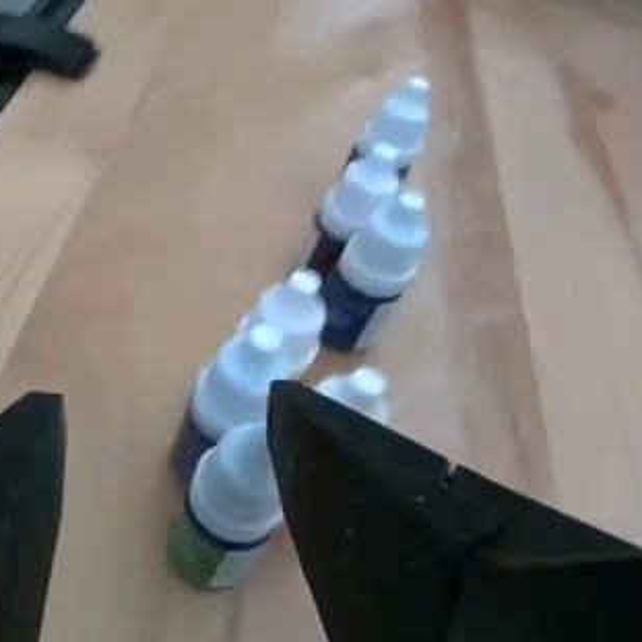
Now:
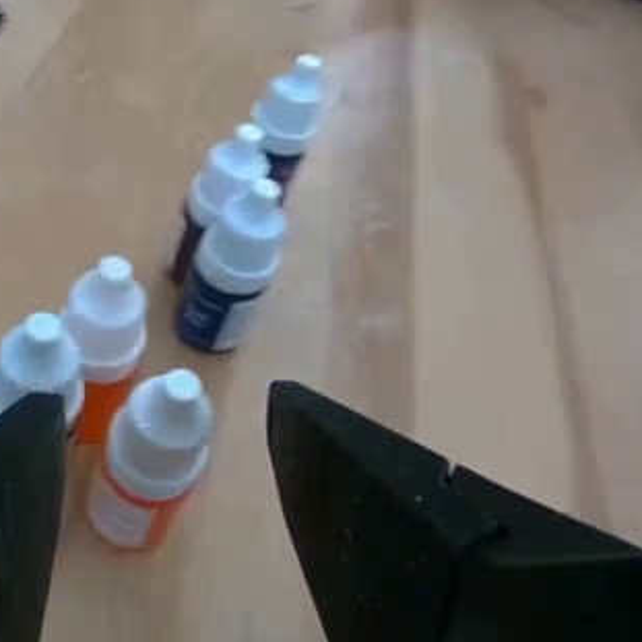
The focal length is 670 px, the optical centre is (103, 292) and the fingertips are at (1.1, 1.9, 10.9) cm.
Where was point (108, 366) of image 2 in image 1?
[299, 367]
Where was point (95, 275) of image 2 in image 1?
[282, 287]
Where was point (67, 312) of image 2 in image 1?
[265, 321]
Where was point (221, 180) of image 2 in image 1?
[359, 195]
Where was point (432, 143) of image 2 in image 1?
[511, 149]
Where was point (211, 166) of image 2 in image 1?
[348, 183]
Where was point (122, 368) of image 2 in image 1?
[304, 369]
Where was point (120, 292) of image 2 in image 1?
[305, 301]
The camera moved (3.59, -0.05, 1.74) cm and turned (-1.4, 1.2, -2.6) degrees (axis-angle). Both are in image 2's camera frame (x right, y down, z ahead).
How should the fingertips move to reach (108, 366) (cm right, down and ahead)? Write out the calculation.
Same point in image 1: (299, 367)
Lens distortion: small
Without the rotation = (299, 367) rotated by (1.4, -1.2, 2.6) degrees = (280, 358)
Parallax in x = 280 − 108 = 172 px
Pixels from centre = 280 − 103 = 177 px
Depth = (focal length × move right − pixels from centre × move ahead) / parallax = (670 × 3.59 − 177 × 1.74) / 172 = (2405.3 − 307.98) / 172 = 2097.32 / 172 = 12.2 cm
Right of the camera = (x − centre x) × depth / focal length = (108 − 103) × 12.2 / 670 = 0.1 cm
Down from the camera = (y − centre y) × depth / focal length = (366 − 292) × 12.2 / 670 = 1.3 cm
Offset = (right, down, depth) − fingertips = (0.1, 1.3, 12.2) − (1.1, 1.9, 10.9) = (-1.0, -0.6, 1.3) cm
Between the fingers? maybe
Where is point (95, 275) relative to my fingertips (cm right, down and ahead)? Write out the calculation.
Same point in image 1: (282, 287)
Lens distortion: small
Without the rotation = (282, 287) rotated by (1.4, -1.2, 2.6) degrees = (268, 278)
Parallax in x = 268 − 95 = 173 px
Pixels from centre = 268 − 103 = 165 px
Depth = (focal length × move right − pixels from centre × move ahead) / parallax = (670 × 3.59 − 165 × 1.74) / 173 = (2405.3 − 287.1) / 173 = 2118.2 / 173 = 12.2 cm
Right of the camera = (x − centre x) × depth / focal length = (95 − 103) × 12.2 / 670 = -0.1 cm
Down from the camera = (y − centre y) × depth / focal length = (275 − 292) × 12.2 / 670 = -0.3 cm
Offset = (right, down, depth) − fingertips = (-0.1, -0.3, 12.2) − (1.1, 1.9, 10.9) = (-1.2, -2.2, 1.3) cm
Between the fingers? no
